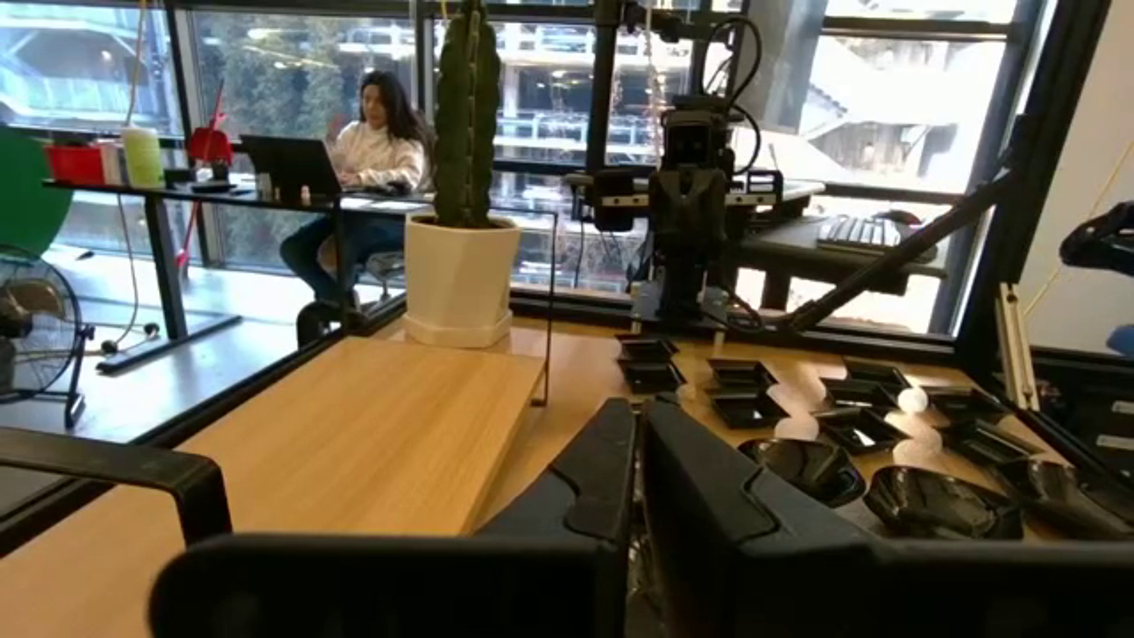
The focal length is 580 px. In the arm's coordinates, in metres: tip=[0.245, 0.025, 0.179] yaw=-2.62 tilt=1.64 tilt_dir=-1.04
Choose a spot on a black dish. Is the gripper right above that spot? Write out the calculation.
Black dish: at (931, 505)
Going straight down, the gripper lands: below the picture
Error right in the picture ≈ 0.264 m
Error up in the picture ≈ 0.259 m
Picture right, in the arm's axes = (cos(yaw), sin(yaw)) = (cos(-2.62), sin(-2.62)) = (-0.867, -0.498)
Picture up, in the arm's axes = (-sin(yaw), cos(yaw)) = (0.498, -0.867)
Move = error right × picture right + error up × picture up = 0.264 × (-0.867, -0.498) + 0.259 × (0.498, -0.867) = (-0.100, -0.356) m
Goal = tip + move = (0.245, 0.025) + (-0.100, -0.356) = (0.145, -0.331) m
Distance to move = √((-0.100)² + (-0.356)²) = 0.370 m
Lined up (within 0.02 m)? 0.370 ≥ 0.02, so no
